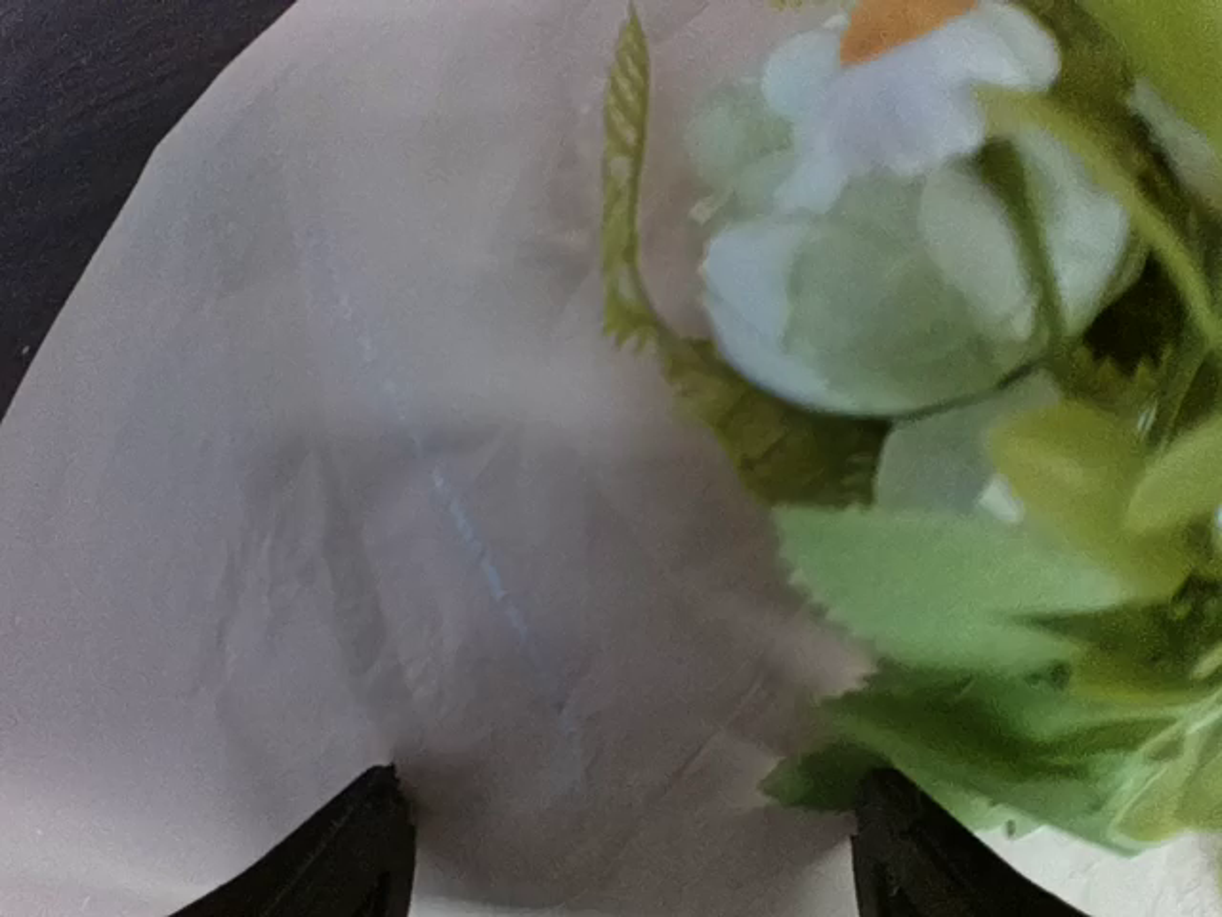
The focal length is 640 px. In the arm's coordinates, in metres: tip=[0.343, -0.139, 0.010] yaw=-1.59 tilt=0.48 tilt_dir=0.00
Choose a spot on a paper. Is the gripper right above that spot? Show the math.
Paper: pixel (350, 511)
Spot straight below the gripper: (634, 811)
Error right in the image: about -0.043 m
Error up in the image: about 0.048 m
Image right, in the arm's axes = (cos(yaw), sin(yaw)) = (cos(-1.59), sin(-1.59)) = (-0.019, -1.000)
Image up, in the arm's axes = (-sin(yaw), cos(yaw)) = (1.000, -0.019)
Move = error right * image right + error up * image up = -0.043 * (-0.019, -1.000) + 0.048 * (1.000, -0.019) = (0.049, 0.042) m
Target = tip + move = (0.343, -0.139) + (0.049, 0.042) = (0.392, -0.097) m
Length of the move = sqrt(0.049^2 + 0.042^2) = 0.065 m
Lined up (within 0.02 m)? 0.065 >= 0.02, so no
